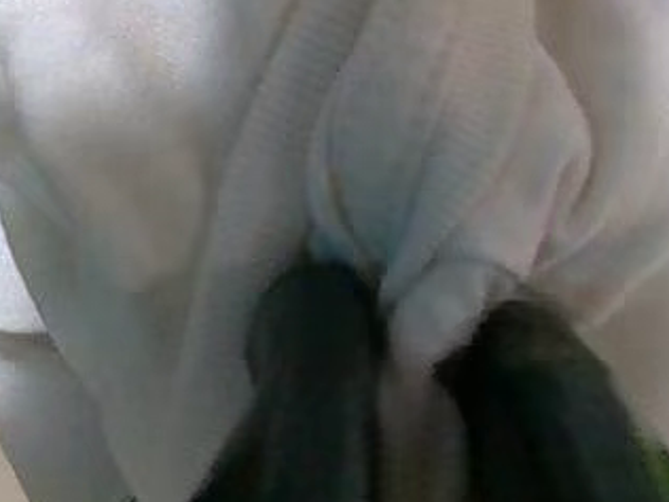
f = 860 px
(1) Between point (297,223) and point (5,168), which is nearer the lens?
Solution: Point (297,223).
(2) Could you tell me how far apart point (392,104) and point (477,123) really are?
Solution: 9 mm.
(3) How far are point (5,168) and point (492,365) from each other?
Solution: 82 mm.
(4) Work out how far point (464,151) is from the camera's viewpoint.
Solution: 84 mm.
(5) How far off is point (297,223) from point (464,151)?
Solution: 21 mm.
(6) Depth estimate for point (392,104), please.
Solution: 86 mm.
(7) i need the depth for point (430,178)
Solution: 85 mm.
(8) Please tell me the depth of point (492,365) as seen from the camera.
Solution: 77 mm.
